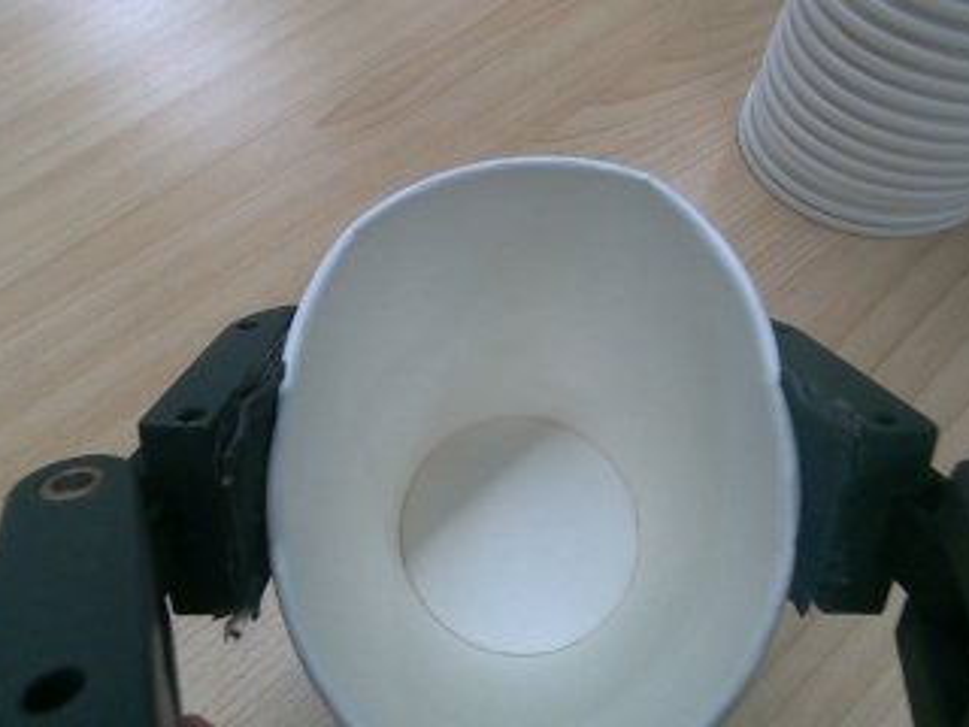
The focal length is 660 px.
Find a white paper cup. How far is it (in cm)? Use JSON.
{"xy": [534, 449], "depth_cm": 14.5}
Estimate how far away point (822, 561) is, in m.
0.078
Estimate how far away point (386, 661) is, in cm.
9.1
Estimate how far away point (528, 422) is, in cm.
14.9
